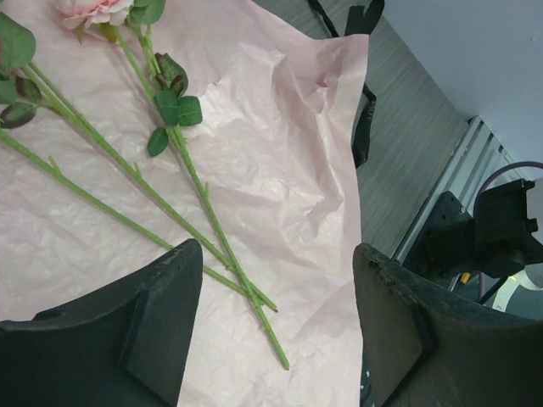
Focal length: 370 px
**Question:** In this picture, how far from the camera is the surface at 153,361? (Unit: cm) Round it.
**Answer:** Approx. 9 cm

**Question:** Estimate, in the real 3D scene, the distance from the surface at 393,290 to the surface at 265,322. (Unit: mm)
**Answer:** Approx. 262 mm

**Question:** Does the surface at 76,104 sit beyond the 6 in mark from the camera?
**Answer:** Yes

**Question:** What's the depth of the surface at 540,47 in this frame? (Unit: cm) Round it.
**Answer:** Approx. 52 cm

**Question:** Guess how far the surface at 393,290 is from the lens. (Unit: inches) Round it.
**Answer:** Approx. 4 in

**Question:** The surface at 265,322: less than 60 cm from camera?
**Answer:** Yes

